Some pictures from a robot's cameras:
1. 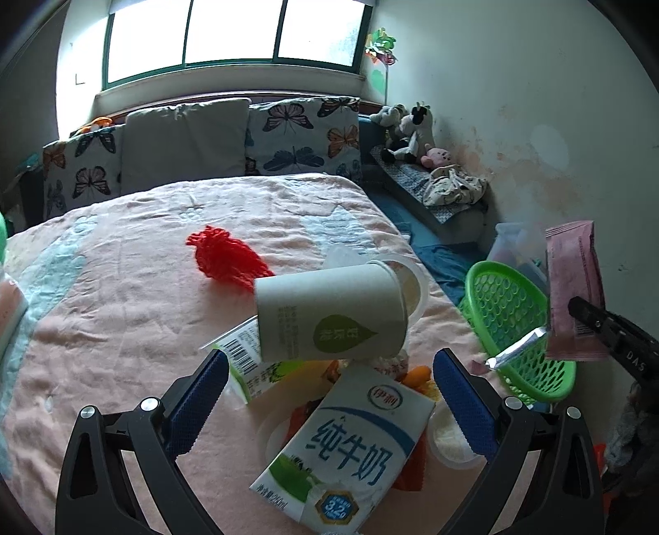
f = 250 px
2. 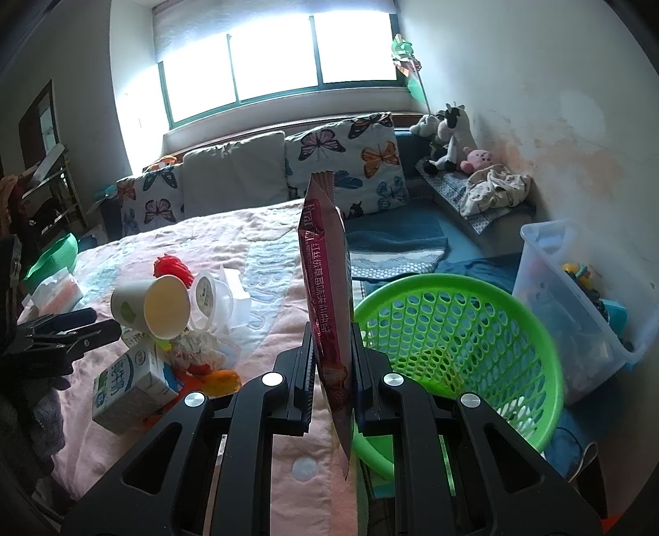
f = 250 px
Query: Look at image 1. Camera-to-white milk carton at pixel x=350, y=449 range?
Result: Close to 0.120 m.
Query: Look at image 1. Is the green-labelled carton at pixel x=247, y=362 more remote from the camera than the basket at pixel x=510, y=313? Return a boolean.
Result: False
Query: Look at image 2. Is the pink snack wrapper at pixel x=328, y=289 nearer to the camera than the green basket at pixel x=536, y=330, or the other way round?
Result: The pink snack wrapper is closer.
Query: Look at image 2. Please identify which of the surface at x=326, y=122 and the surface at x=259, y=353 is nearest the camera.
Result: Closer: the surface at x=259, y=353
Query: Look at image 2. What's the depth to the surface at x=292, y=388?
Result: 0.074 m from the camera.
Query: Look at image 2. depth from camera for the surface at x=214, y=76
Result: 1.543 m from the camera.
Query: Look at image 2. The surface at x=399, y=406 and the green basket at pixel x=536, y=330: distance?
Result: approx 0.294 m
